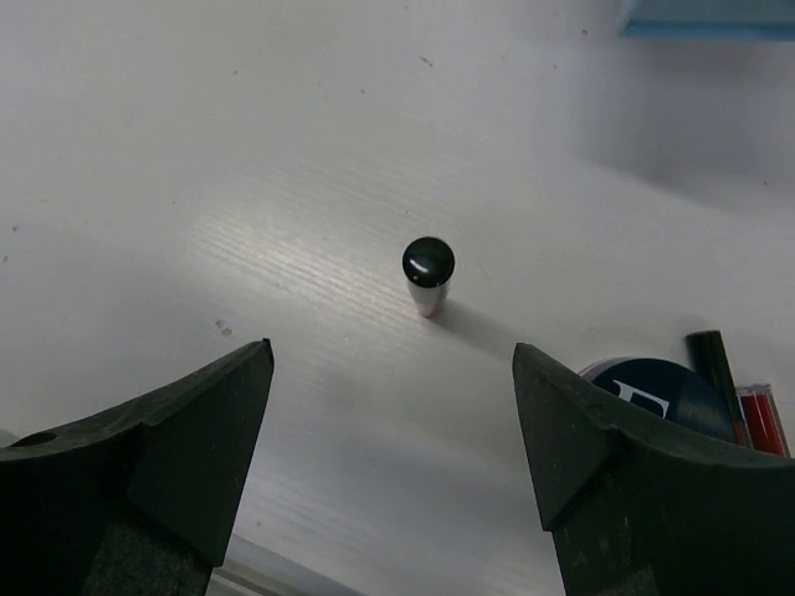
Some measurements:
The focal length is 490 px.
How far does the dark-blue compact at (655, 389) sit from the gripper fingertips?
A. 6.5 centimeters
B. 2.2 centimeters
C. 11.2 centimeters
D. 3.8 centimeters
C
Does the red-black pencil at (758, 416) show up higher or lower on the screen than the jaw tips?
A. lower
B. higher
A
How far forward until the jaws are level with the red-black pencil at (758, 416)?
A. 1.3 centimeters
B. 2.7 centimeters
A
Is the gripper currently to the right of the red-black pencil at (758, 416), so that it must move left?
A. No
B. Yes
A
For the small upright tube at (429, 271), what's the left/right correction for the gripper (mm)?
11 millimeters to the right
